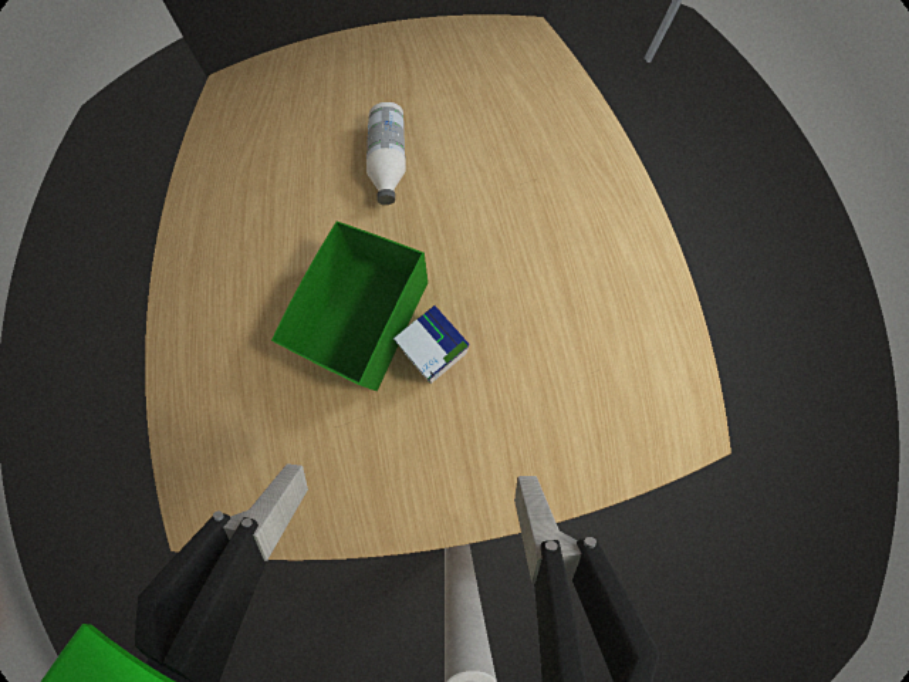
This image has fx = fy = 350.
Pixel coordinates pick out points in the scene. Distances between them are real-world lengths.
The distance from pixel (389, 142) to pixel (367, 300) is 28 cm.
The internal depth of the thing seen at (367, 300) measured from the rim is 11 cm.
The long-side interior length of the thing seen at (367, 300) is 18 cm.
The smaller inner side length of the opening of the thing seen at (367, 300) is 13 cm.
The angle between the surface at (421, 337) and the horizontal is 0 deg.
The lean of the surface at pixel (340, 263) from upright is 1 deg.
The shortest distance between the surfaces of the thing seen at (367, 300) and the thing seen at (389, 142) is 9 cm.
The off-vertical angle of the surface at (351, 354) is 90 deg.
